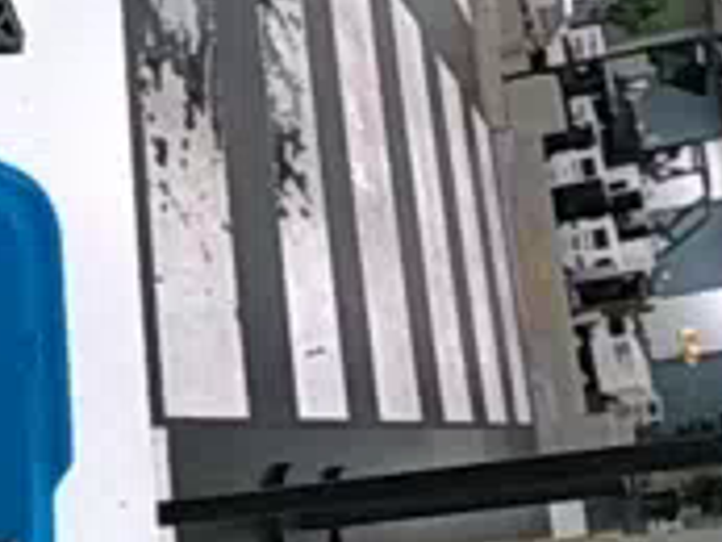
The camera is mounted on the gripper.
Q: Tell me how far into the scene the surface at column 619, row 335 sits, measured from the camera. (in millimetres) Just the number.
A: 7337
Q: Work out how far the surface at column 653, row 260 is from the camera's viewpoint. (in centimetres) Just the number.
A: 733.2
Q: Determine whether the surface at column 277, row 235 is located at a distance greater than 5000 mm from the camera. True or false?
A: False
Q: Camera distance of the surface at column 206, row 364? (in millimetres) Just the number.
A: 2190
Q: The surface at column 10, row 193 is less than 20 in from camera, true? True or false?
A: True
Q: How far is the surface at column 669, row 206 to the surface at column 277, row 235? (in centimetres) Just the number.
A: 536.1
